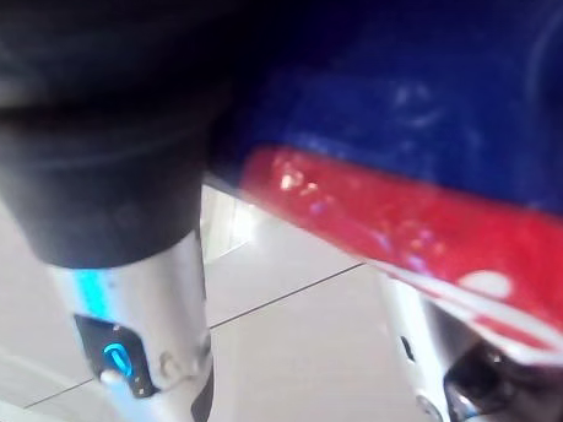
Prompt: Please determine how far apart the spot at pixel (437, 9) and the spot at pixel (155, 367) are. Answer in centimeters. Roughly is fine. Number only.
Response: 8

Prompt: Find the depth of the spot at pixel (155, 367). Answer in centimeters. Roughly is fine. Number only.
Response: 8

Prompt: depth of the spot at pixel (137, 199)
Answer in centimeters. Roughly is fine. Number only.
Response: 6

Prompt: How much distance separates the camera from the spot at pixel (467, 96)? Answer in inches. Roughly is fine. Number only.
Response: 2

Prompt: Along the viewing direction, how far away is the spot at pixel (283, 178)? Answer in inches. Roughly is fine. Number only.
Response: 3

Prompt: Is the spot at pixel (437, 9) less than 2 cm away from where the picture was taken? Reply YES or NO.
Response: NO

